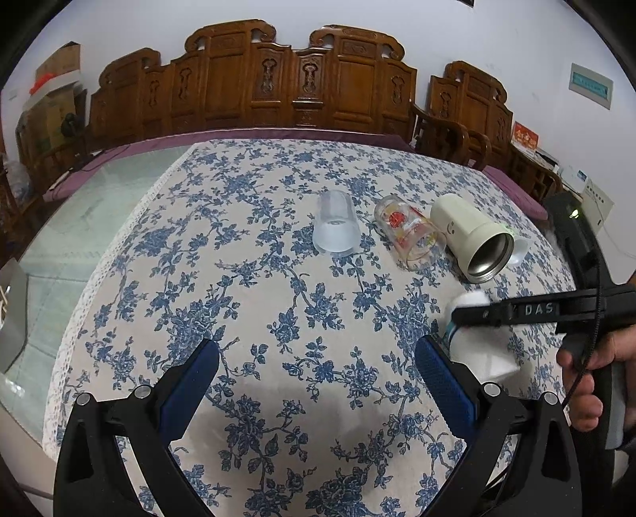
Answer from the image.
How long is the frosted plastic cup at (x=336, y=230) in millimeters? 93 mm
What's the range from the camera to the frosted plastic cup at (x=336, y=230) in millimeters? 300 mm
